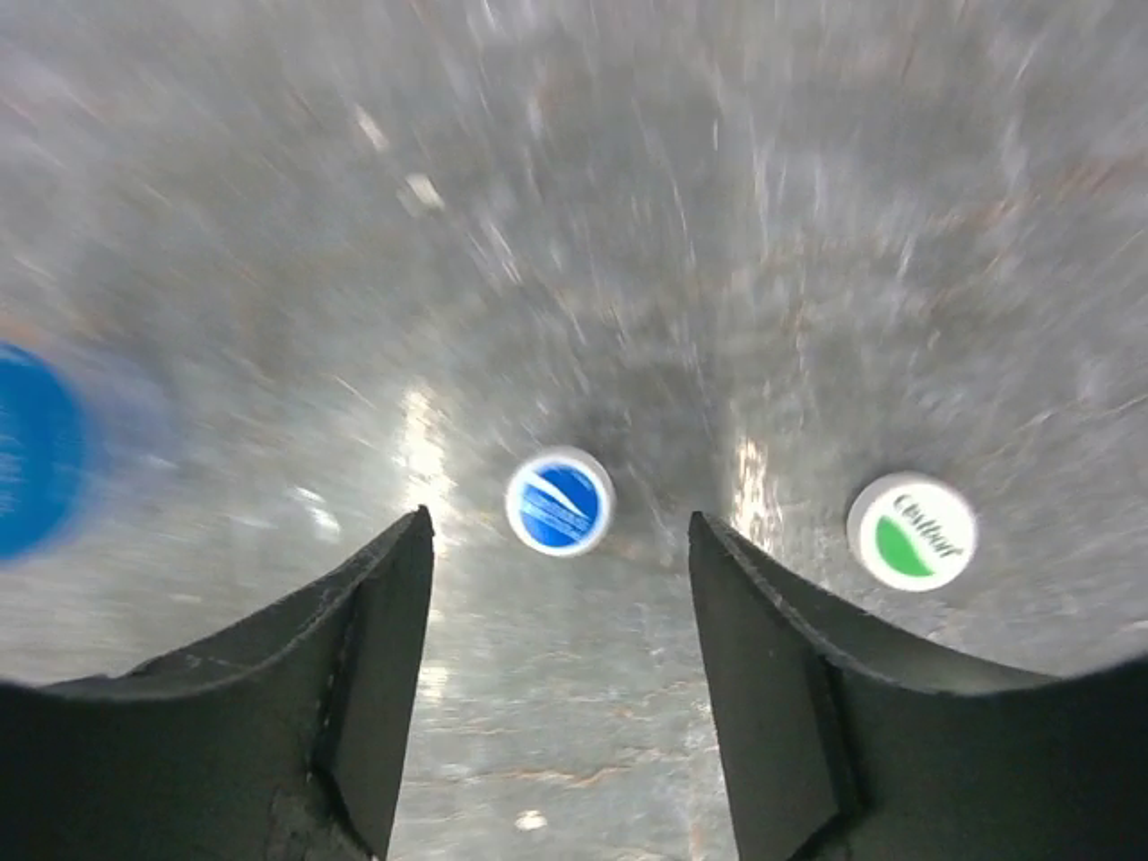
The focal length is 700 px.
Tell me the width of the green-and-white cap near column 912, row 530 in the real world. 3.4 cm
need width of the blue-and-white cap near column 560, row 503 3.2 cm
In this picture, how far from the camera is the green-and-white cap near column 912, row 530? 19.5 cm
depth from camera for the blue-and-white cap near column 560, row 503 20.2 cm
